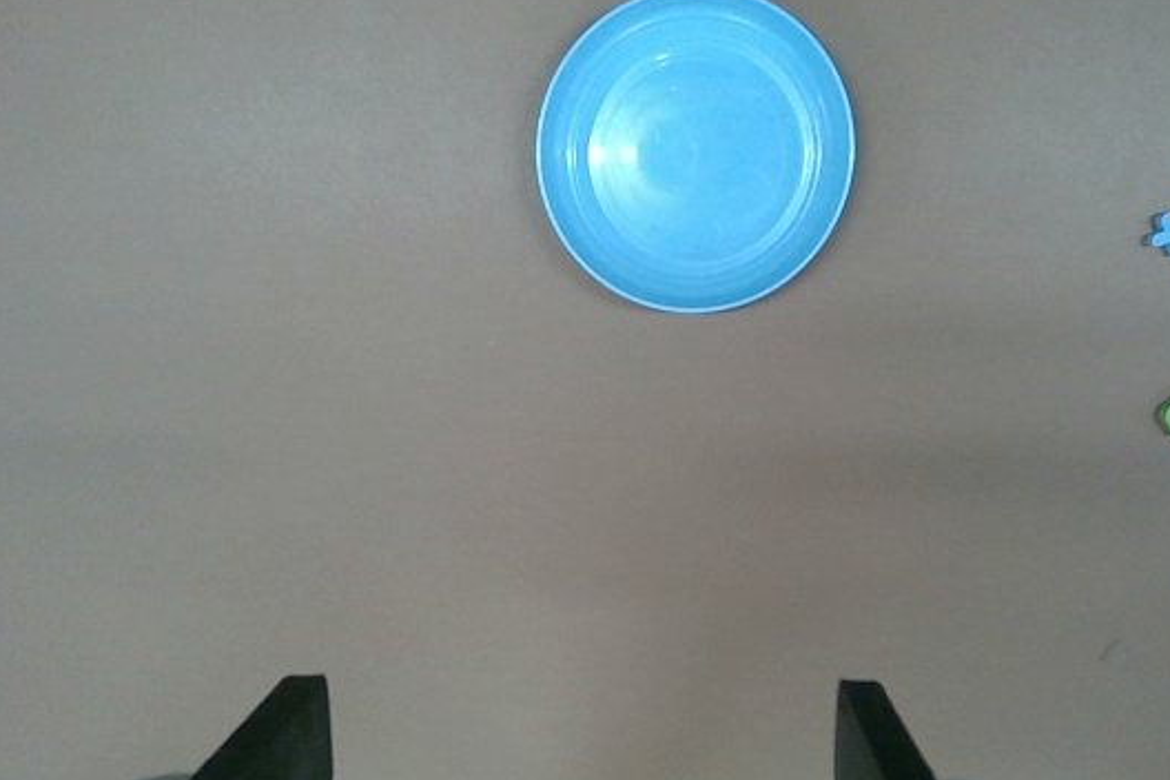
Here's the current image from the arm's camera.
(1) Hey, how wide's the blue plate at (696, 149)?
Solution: ~20.0 centimeters
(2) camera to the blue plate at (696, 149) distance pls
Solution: ~55.6 centimeters
